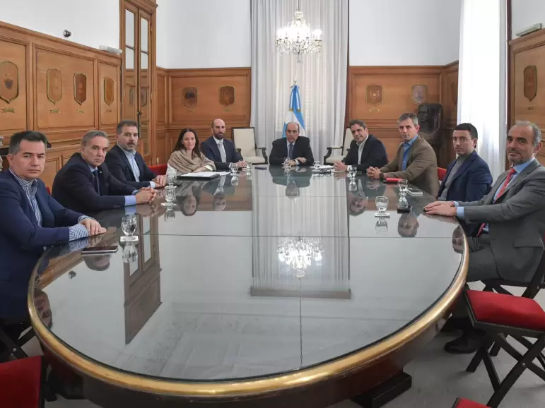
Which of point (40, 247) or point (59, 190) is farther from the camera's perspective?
point (59, 190)

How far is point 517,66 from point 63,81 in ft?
20.0

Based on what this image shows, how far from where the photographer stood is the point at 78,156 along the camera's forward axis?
11.4ft

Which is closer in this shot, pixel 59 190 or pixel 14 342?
pixel 14 342

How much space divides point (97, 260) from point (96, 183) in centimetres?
158

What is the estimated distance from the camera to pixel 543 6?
6.69 metres

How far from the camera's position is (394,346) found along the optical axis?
52.5 inches

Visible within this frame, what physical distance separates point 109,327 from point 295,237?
1.28 metres

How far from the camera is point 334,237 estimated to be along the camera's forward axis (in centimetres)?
259

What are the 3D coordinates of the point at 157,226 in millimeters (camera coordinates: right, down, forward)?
(-624, 121, 2915)

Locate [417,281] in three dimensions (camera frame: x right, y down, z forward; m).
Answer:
(0.50, 0.27, 1.84)

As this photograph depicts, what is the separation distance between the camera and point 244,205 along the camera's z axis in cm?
361

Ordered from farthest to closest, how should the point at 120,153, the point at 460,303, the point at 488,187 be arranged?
the point at 120,153
the point at 488,187
the point at 460,303

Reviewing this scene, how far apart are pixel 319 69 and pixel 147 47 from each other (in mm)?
3243

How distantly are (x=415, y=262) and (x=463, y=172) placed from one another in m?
2.02

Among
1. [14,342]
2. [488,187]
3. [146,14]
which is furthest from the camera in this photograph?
[146,14]

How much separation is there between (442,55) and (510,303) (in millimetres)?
8500

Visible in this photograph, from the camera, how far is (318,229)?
2795 millimetres

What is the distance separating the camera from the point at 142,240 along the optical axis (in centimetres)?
253

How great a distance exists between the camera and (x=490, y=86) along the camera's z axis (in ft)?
26.0

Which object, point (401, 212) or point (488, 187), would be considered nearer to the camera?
point (401, 212)

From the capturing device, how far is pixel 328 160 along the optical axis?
9338 millimetres

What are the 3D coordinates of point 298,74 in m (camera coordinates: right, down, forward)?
(0.51, -2.51, 10.40)
